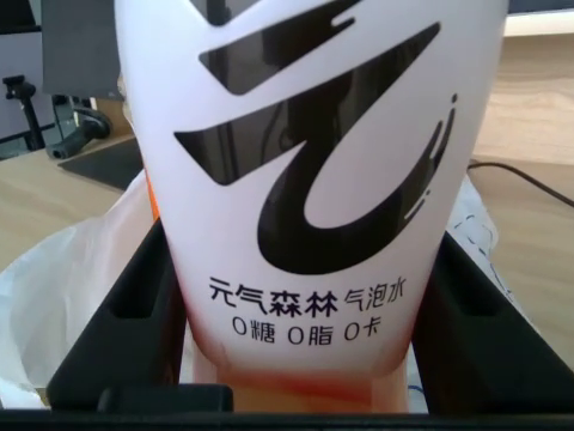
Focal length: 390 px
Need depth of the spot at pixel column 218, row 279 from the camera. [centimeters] 7.2 cm
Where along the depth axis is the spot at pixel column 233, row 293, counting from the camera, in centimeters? 7.3 cm
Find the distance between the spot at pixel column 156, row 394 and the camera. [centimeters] 6.1 cm
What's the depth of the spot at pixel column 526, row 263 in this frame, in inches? 12.7 in
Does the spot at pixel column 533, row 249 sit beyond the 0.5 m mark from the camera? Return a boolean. false
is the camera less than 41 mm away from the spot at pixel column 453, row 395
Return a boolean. false
